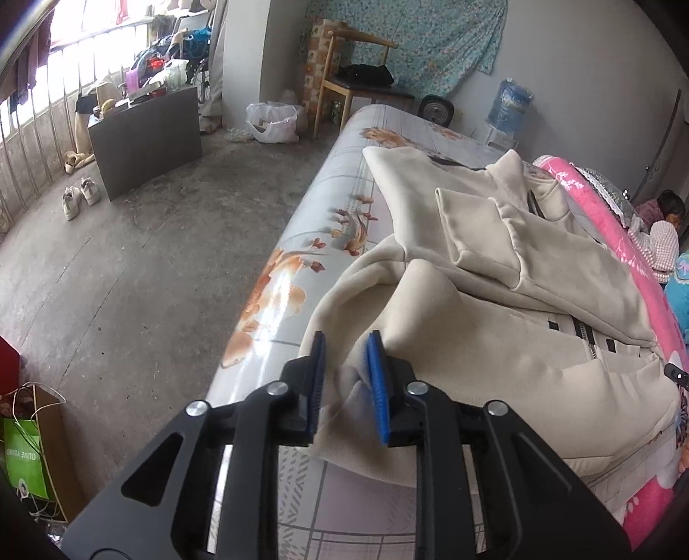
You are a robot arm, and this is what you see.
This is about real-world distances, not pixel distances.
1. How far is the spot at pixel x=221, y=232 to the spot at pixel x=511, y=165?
Approximately 857 millimeters.
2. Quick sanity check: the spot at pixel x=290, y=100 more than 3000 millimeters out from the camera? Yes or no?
No
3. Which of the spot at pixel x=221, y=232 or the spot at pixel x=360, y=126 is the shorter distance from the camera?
The spot at pixel x=360, y=126 is in front.
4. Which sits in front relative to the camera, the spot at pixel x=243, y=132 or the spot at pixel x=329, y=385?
That would be the spot at pixel x=329, y=385.
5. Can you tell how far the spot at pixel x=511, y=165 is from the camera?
I'd say 316 millimeters.
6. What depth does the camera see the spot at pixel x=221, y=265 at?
It's 756 millimeters away.
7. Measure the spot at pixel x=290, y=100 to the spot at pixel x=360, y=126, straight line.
They're about 1402 millimeters apart.
